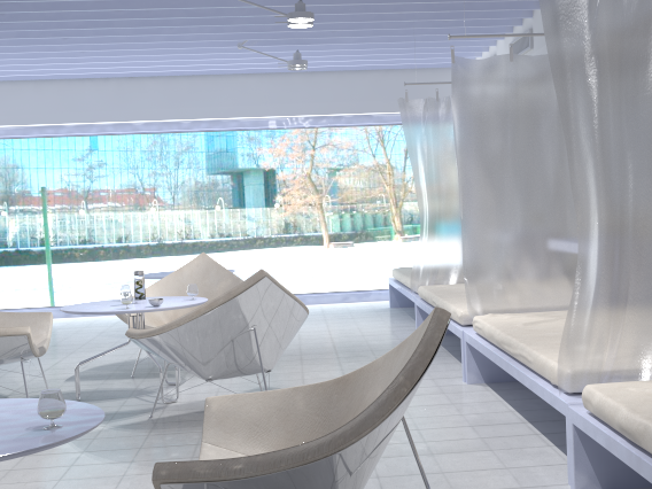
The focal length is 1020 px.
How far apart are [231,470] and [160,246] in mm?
10297

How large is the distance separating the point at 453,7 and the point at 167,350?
382cm

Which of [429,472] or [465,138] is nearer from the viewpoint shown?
[429,472]

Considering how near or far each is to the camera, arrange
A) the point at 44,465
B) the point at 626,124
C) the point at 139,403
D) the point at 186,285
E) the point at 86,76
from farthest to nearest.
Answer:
1. the point at 86,76
2. the point at 186,285
3. the point at 139,403
4. the point at 44,465
5. the point at 626,124

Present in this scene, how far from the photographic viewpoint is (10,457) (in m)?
2.29

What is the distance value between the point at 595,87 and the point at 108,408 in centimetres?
333

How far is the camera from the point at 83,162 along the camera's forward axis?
12396 mm

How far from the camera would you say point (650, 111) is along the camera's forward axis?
3548 millimetres

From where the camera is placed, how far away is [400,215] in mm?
12555

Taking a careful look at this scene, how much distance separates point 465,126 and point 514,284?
0.94m

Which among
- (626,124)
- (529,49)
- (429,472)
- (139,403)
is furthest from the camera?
(529,49)

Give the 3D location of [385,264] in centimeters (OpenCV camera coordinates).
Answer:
(73, 25, 1257)

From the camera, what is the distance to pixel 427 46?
9.29 m

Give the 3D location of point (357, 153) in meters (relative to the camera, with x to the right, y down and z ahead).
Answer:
(0.39, -1.12, 12.51)

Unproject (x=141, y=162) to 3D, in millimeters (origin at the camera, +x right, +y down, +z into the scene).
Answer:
(-2205, -986, 12423)

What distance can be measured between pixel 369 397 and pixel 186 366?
224cm

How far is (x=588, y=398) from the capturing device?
3.35m

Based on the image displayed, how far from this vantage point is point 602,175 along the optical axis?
3509 mm

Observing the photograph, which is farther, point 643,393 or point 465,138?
point 465,138

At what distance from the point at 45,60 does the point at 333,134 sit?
4.00 m

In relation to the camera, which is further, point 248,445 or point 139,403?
point 139,403

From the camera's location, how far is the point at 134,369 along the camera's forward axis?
21.8 feet

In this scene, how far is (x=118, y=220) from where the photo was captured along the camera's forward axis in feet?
40.8
